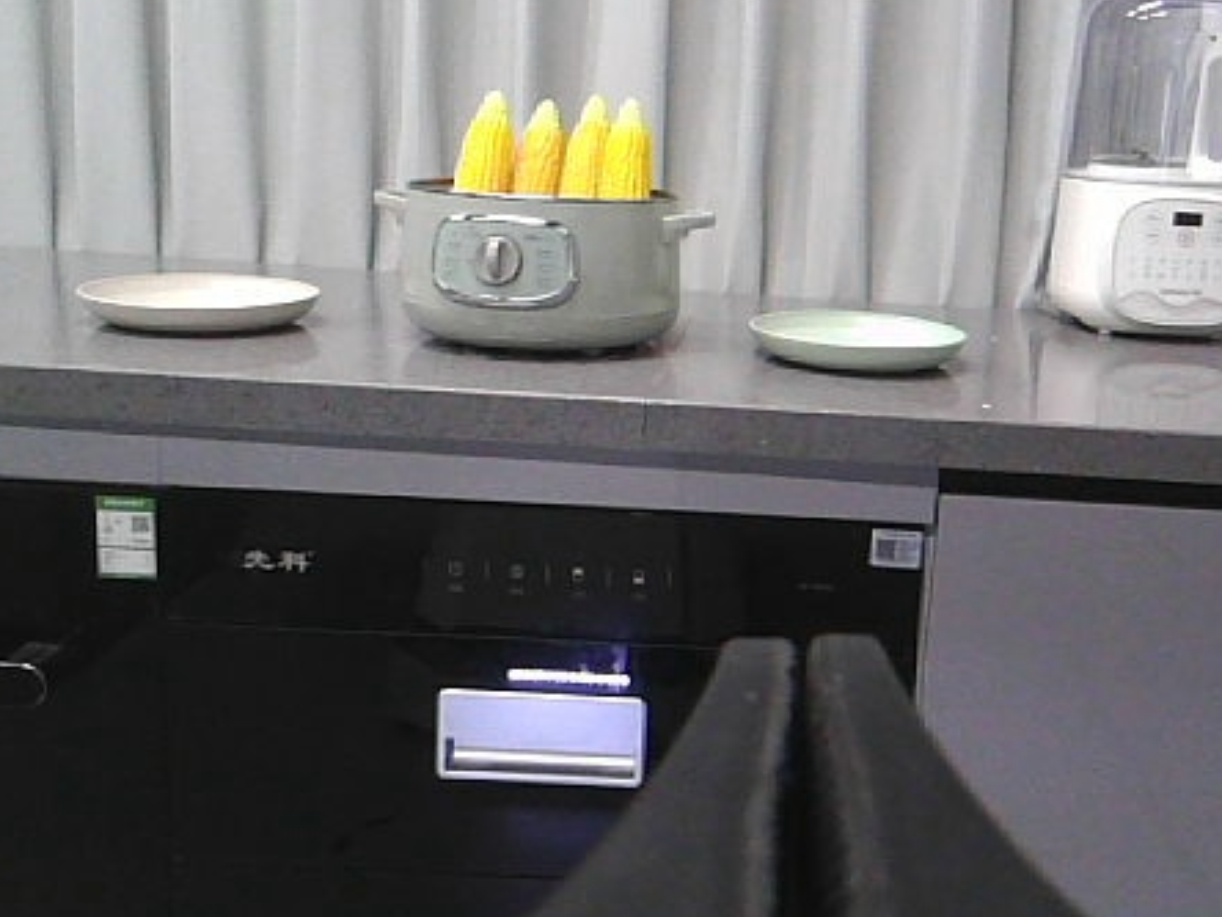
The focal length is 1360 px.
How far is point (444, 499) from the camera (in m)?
1.022
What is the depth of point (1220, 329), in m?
1.448
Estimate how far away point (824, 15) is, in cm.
156.8
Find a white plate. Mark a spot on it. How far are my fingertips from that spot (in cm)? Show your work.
Where the fingertips would meet: at (808, 737), depth ≈ 12.0 cm
White plate: at (931, 342), depth ≈ 120.6 cm
Ahead = object depth − fingertip depth = 120.6 − 12.0 = 108.6 cm
Right of the fingertips ≈ 11.0 cm
Down from the fingertips ≈ -7.8 cm
Distance = √(ahead² + right² + down²) = √(108.6² + 11.0² + (-7.8)²) = 109.4 cm
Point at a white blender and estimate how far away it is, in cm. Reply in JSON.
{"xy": [1157, 194], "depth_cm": 137.9}
